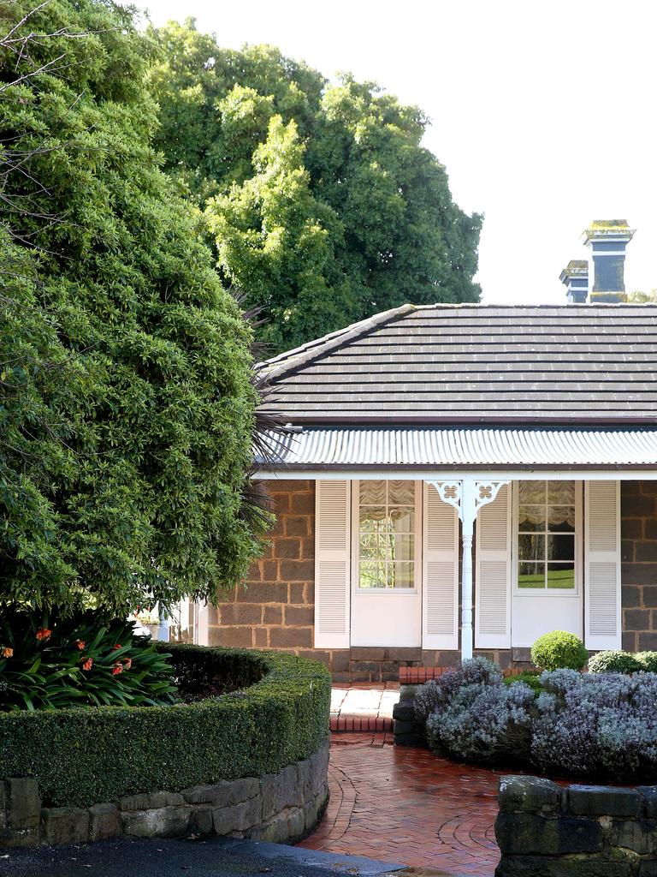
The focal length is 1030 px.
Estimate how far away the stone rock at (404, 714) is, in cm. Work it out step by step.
Edges: (404, 701), (404, 723)
Real size ≈ 19.5 cm
Size in pixels = 723 - 701 = 22 px
Depth = focal length · real size / size in pixels = 1030 · 19.5 / 22 = 913.0 cm
